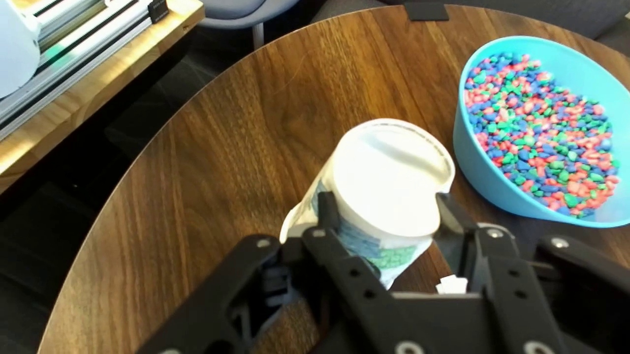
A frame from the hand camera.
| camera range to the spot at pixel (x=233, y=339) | 0.081 meters. |
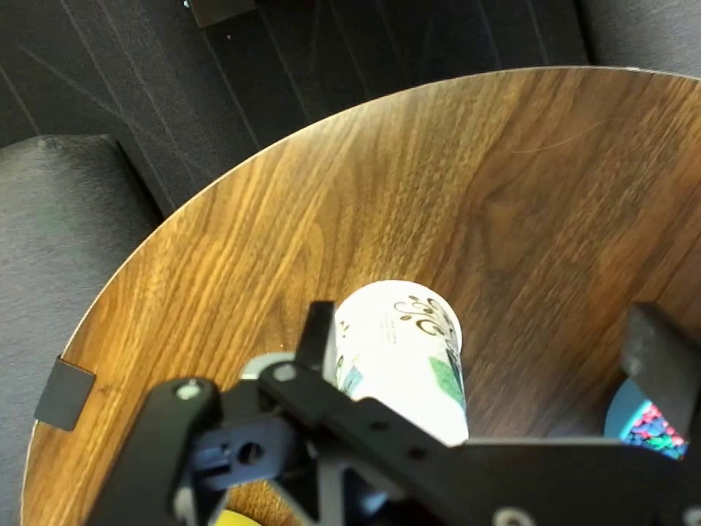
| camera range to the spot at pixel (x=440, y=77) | 1.253 meters. |
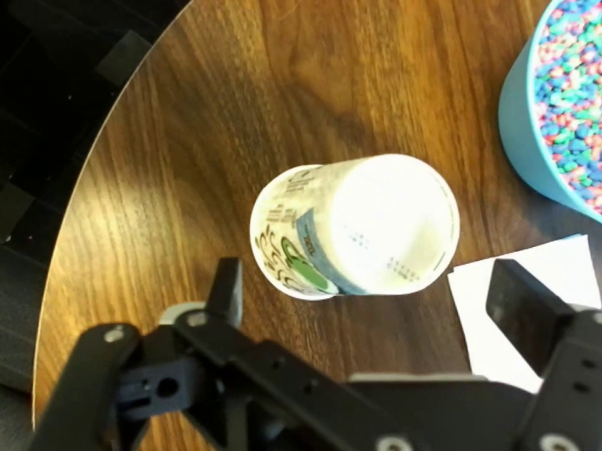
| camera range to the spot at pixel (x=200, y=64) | 0.289 meters. |
